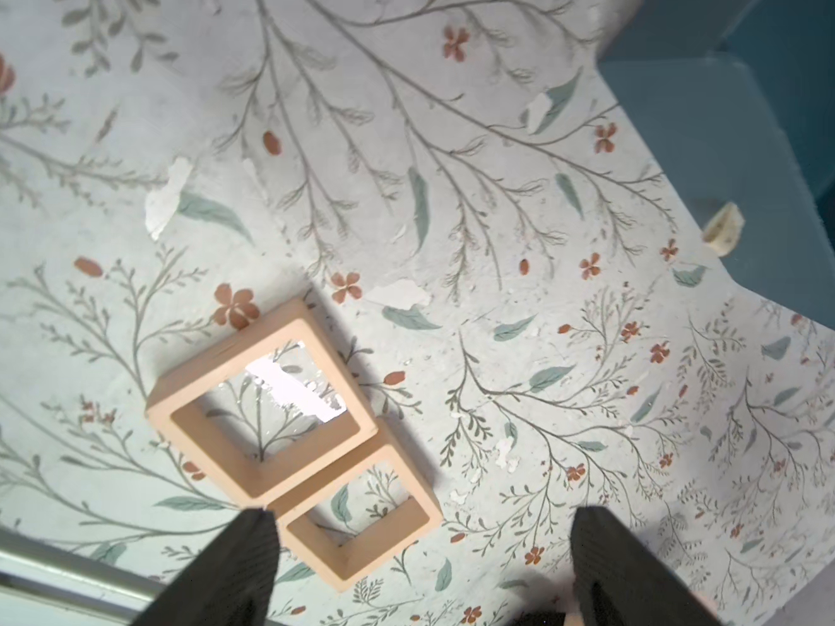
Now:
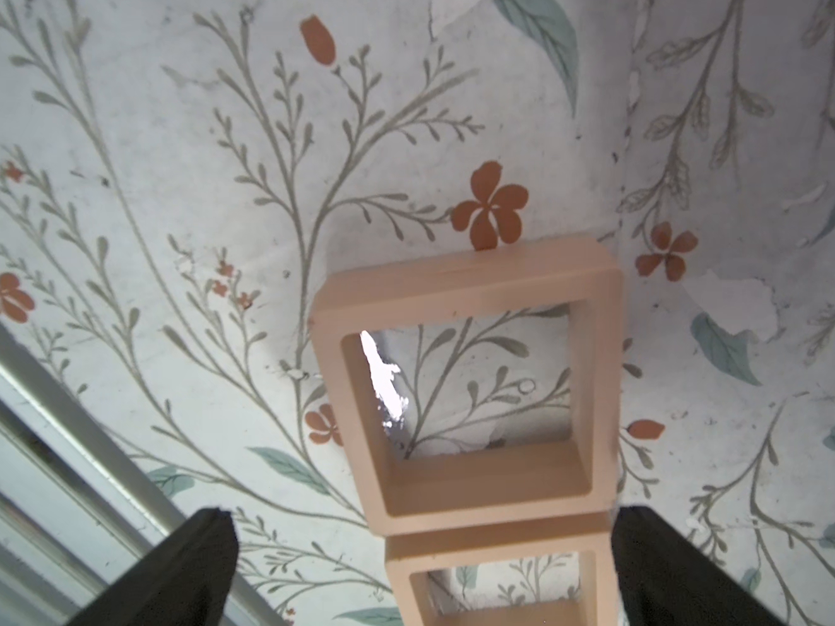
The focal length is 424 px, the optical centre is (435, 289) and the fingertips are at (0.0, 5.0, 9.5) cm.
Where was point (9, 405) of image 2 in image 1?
out of view
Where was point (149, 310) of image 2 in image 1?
[46, 451]
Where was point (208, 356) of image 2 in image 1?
[99, 461]
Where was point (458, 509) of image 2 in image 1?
[293, 474]
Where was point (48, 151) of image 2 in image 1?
out of view
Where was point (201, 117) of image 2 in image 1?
[33, 331]
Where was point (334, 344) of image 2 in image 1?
[166, 421]
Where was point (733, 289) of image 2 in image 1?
[393, 288]
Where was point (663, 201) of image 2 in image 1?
[328, 264]
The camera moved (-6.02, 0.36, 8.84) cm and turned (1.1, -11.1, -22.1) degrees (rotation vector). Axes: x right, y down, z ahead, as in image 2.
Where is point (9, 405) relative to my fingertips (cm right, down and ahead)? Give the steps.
Match in image 1: out of view, so can't triangulate
Depth by eye ≈ 12.9 cm
Right of the camera ≈ -13.0 cm
Down from the camera ≈ 3.3 cm
Offset = (right, down, depth) - fingertips = (-13.0, 3.3, 12.9) - (0.0, 5.0, 9.5) = (-13.0, -1.7, 3.4) cm
If I closed now, would that point be between the fingertips? no
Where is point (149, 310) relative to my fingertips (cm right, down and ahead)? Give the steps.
Match in image 1: (46, 451)
Lens distortion: small
Without the rotation = (46, 451) rotated by (-1.1, 11.1, 22.1) degrees = (146, 314)
Parallax in y = 314 - 310 = 4 px, too small to triangulate
Depth by eye ≈ 11.6 cm
Right of the camera = (x - centre x) × depth / focal length = (149 - 435) × 11.6 / 424 = -7.8 cm
Down from the camera = (y - centre y) × depth / focal length = (310 - 289) × 11.6 / 424 = 0.6 cm
Offset = (right, down, depth) - fingertips = (-7.8, 0.6, 11.6) - (0.0, 5.0, 9.5) = (-7.8, -4.4, 2.1) cm
If I closed now, would that point be between the fingertips? no
